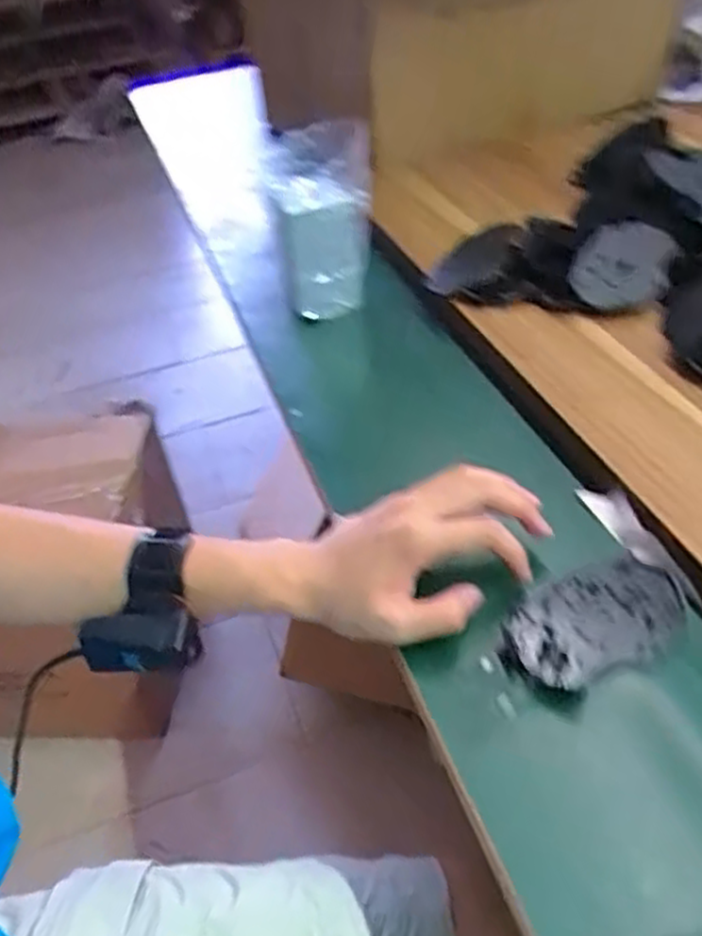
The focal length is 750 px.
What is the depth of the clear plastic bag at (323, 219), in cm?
70.0
